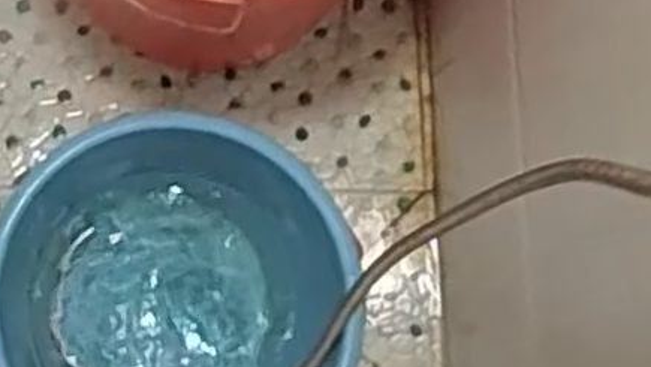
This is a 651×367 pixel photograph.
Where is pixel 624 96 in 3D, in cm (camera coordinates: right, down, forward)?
(23.1, -7.0, 85.5)

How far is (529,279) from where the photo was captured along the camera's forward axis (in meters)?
0.976

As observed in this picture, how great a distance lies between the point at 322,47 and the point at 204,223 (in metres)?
0.284

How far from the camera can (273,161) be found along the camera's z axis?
966 mm

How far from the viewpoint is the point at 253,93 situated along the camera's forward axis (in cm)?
126.8

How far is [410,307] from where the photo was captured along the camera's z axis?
4.076 ft

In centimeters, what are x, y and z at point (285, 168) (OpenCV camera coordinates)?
(-3.9, -1.4, 97.1)

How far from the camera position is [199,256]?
1.147 meters

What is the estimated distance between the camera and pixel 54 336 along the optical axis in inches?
41.70

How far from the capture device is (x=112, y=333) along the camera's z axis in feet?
3.559

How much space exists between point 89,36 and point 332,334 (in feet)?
1.710

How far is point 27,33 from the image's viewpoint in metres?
1.208

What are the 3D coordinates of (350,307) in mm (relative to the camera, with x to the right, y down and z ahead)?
(20, 108, 912)

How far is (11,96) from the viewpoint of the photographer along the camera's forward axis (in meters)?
1.197
